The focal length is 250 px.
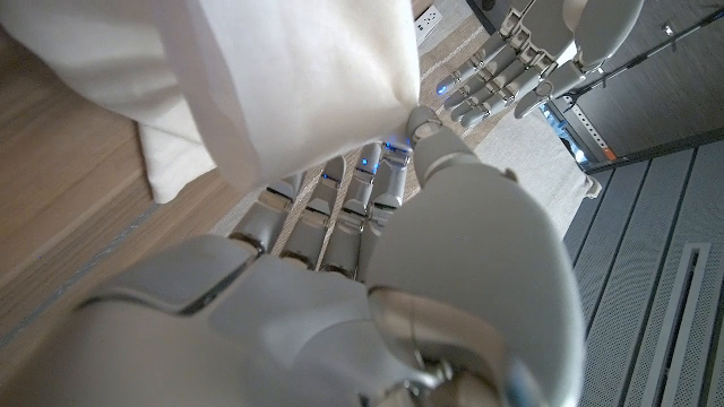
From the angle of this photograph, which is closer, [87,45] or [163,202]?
[87,45]

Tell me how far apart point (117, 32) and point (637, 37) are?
213.1 centimetres

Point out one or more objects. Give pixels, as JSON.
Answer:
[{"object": "cheesecloth", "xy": [283, 78]}]

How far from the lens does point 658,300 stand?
1.133 m

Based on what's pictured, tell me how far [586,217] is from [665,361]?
0.894 meters

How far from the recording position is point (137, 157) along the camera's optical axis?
22.9 centimetres

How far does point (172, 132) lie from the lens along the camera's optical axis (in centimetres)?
23.4

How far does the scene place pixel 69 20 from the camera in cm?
12.8

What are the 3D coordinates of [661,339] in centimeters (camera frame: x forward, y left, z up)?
(104.3, -122.0, -48.7)

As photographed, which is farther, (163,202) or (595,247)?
(595,247)

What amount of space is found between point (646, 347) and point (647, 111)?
1.286 m

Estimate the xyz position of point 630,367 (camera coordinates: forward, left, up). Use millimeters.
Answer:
(1048, -1100, -599)

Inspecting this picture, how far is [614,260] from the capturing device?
1379 mm

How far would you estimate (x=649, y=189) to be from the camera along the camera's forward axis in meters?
1.513

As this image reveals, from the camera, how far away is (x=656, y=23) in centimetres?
126.9

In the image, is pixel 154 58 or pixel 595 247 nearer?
pixel 154 58

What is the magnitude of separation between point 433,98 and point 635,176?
69.31 inches

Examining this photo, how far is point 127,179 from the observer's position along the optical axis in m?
0.239
